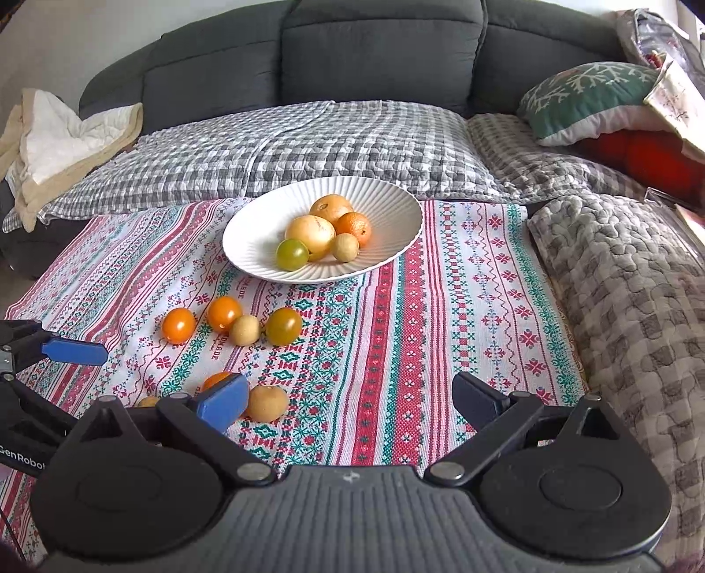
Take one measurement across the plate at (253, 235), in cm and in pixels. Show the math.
Real size ~ 20.5 cm
Edge pixels: (222, 242), (422, 218)
Apparent size = sqrt((422 - 222)**2 + (242 - 218)**2) = 201 px
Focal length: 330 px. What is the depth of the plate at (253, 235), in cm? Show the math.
Depth = focal length * real size / apparent size = 330 * 20.5 / 201 = 33.7 cm
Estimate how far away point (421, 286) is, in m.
0.299
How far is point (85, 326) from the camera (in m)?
0.291
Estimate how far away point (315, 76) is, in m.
0.771
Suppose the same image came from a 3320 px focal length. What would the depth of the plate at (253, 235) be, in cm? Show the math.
Depth = focal length * real size / apparent size = 3320 * 20.5 / 201 = 338.6 cm
